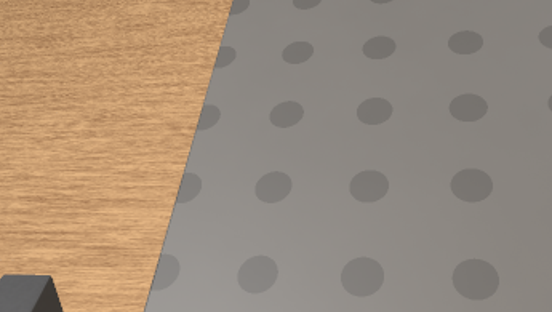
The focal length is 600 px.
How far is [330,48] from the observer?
378 mm

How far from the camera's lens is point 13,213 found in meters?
1.34

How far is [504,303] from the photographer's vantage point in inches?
10.04

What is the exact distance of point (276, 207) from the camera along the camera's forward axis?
0.32 metres
